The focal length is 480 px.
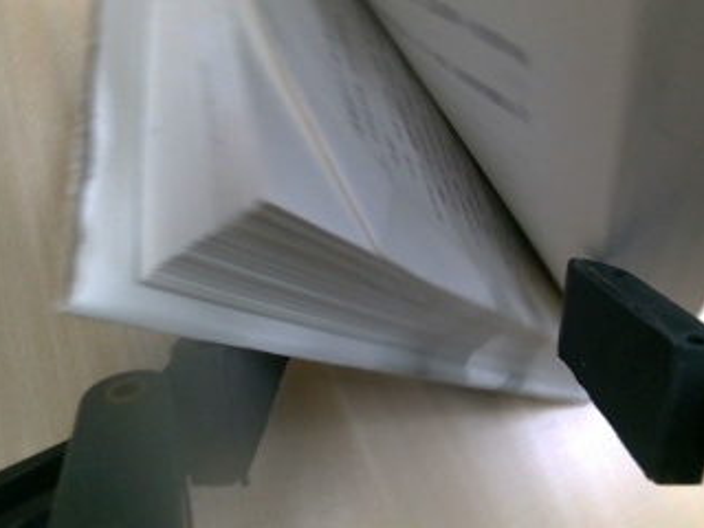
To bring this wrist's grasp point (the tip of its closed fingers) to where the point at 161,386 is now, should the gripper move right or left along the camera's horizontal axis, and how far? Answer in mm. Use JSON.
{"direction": "left", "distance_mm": 41}

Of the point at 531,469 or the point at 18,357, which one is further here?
the point at 531,469

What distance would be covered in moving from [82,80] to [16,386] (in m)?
0.094

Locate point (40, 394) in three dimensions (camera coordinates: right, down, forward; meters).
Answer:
(-0.067, 0.028, 0.108)

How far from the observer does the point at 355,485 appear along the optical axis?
0.132 meters

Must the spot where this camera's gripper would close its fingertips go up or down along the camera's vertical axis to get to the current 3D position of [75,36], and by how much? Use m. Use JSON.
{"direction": "up", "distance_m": 0.079}

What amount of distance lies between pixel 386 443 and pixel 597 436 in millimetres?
105

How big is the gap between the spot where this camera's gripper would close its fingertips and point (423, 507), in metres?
0.070

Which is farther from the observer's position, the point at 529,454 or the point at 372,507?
the point at 529,454

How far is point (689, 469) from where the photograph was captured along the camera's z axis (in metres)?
0.072

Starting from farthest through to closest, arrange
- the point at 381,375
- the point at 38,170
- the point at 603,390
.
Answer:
the point at 381,375, the point at 38,170, the point at 603,390

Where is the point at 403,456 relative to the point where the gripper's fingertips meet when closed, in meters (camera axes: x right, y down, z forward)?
(0.000, 0.052, 0.032)

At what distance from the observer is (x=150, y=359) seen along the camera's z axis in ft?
0.400

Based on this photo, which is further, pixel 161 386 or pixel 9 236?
pixel 9 236

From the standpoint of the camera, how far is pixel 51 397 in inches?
4.27

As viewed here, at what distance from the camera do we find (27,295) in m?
0.116

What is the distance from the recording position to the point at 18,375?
0.107 meters

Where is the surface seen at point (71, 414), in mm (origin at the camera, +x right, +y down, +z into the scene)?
(-61, 33, 109)

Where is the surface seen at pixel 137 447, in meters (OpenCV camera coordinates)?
(-0.023, 0.020, 0.052)

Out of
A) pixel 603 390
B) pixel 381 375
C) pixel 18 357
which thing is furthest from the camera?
pixel 381 375

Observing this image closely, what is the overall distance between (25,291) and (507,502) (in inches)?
5.96

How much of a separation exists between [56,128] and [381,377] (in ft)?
0.393

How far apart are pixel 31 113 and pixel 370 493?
142 mm

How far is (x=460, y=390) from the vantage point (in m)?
0.167

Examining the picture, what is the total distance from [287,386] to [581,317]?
0.081m

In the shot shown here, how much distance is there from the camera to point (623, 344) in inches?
3.17

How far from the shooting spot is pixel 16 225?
12.2cm
